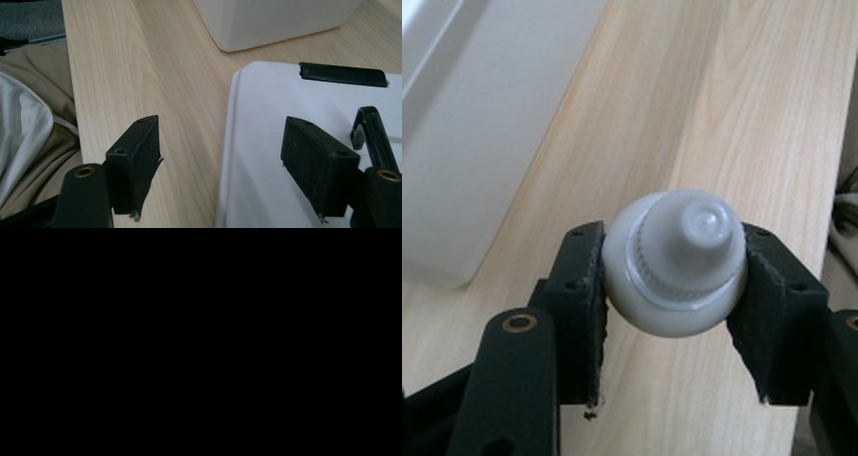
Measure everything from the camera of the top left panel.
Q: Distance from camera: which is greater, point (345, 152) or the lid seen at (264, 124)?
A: The lid seen at (264, 124) sits farther back.
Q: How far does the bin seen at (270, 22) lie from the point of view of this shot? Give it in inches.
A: The camera is 7.5 in from the bin seen at (270, 22).
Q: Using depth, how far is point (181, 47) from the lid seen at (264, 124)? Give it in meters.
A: Just about 0.128 m.
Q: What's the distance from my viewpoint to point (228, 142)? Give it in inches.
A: That's 6.0 in.
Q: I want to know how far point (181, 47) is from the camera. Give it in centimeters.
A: Roughly 22.4 cm from the viewpoint.
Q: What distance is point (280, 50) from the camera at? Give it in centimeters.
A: Maybe 22.2 cm.
